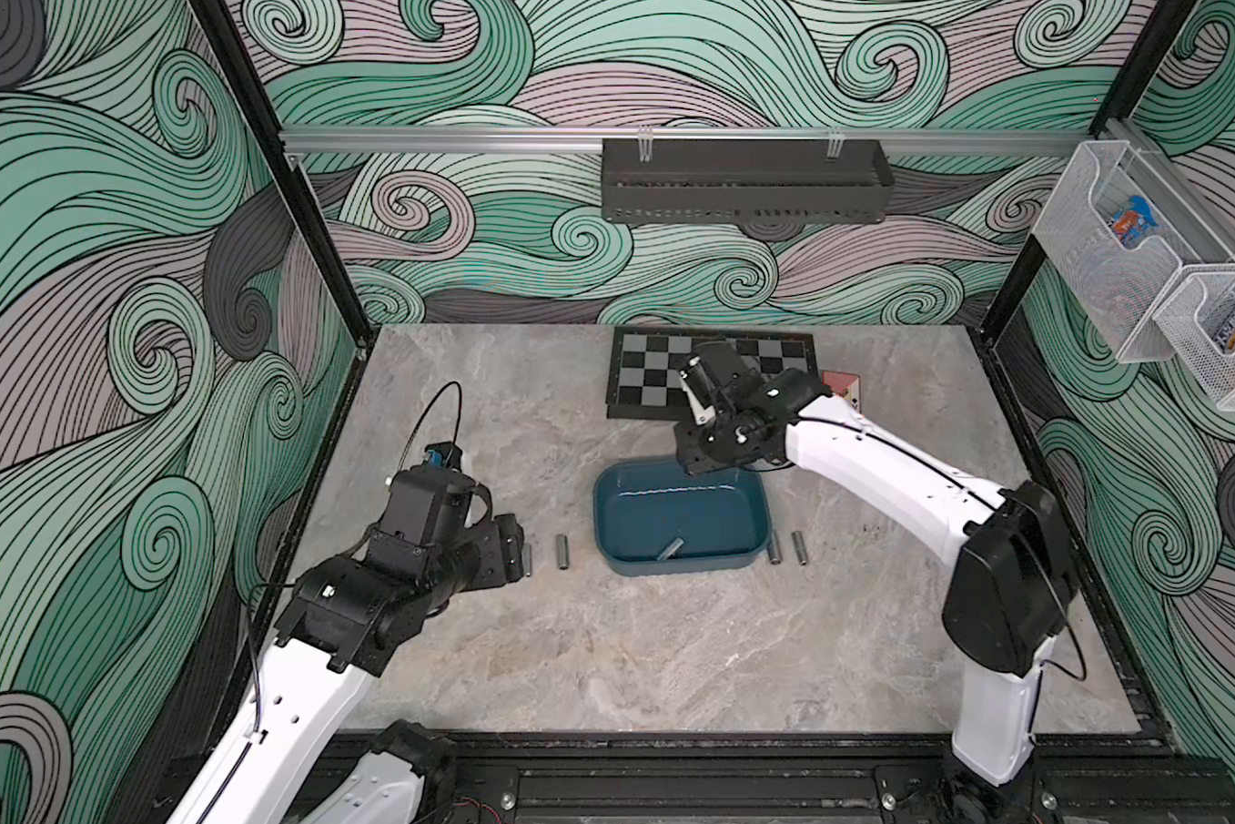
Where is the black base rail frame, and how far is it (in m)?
(1107, 787), 0.770 m
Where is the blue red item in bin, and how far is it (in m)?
(1137, 217), 0.844 m
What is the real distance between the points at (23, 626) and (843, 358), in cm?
112.5
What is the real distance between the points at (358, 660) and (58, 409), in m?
0.432
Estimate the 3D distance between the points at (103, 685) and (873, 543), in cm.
93.7
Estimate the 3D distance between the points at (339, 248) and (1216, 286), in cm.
123.2
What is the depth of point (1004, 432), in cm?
109.8
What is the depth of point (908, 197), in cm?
106.2
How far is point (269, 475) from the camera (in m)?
0.986
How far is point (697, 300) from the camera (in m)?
1.225
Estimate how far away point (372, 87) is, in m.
0.933
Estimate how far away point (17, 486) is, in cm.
59.0
